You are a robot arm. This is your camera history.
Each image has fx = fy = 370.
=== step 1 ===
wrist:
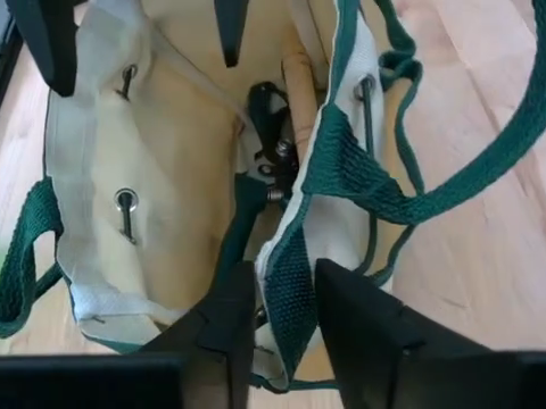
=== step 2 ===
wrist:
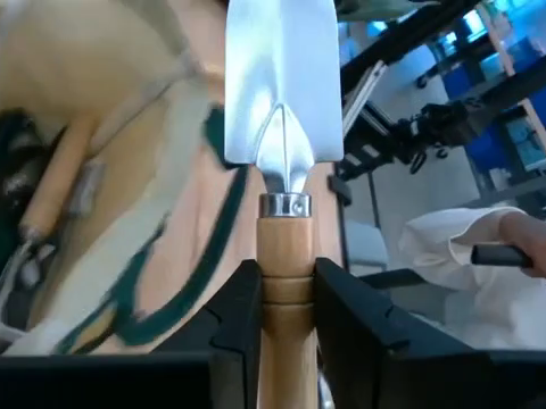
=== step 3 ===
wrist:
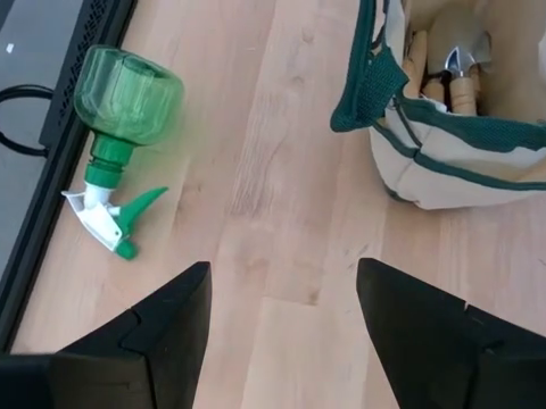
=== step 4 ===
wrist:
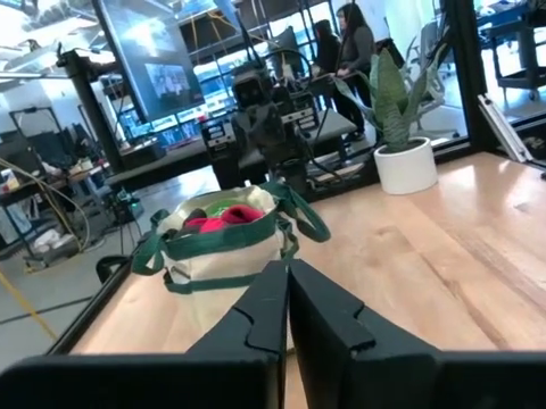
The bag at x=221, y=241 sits 30.9 cm from the camera.
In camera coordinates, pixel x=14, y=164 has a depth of 387.5 cm.
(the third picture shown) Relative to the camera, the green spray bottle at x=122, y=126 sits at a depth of 30.0 cm.
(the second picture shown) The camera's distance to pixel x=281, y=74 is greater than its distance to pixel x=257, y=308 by 2.1 cm.
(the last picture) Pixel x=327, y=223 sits 63.8 cm from the camera.
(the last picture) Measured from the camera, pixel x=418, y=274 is 42.3 cm away.
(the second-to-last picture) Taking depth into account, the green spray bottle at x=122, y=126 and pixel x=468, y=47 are 29.8 cm apart.
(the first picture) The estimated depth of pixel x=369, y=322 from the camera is 6.9 cm.
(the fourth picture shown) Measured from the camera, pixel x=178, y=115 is 123.4 cm away.
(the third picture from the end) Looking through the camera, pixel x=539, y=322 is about 67.9 cm away.
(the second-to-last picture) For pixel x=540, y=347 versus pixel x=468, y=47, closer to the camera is pixel x=540, y=347.
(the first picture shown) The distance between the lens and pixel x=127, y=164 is 16.0 cm.
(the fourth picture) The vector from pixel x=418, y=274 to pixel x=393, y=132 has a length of 30.2 cm.
